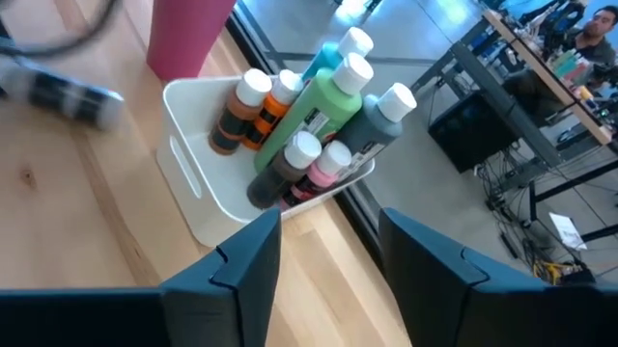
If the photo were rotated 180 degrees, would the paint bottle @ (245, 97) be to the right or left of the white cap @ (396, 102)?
right

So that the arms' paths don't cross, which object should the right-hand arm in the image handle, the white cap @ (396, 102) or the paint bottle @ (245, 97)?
the white cap

